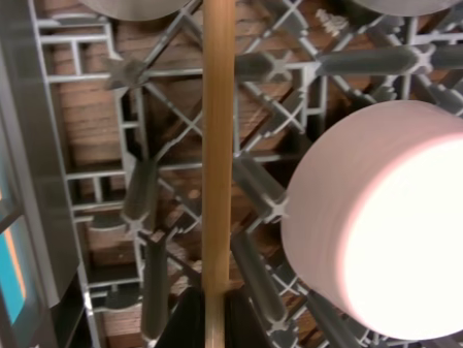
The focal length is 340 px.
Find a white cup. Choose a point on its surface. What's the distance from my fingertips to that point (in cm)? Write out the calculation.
Where the fingertips would meet: at (212, 307), depth: about 9.5 cm
White cup: at (415, 222), depth: about 13.2 cm
Ahead = object depth - fingertip depth = 13.2 - 9.5 = 3.7 cm
Right of the fingertips: about 8.0 cm
Down from the fingertips: about -2.0 cm
Distance = sqrt(ahead^2 + right^2 + down^2) = sqrt(3.7^2 + 8.0^2 + (-2.0)^2) = 9.0 cm
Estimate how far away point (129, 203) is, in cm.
12.4
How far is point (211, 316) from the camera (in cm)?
8.8
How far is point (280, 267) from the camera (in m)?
0.212
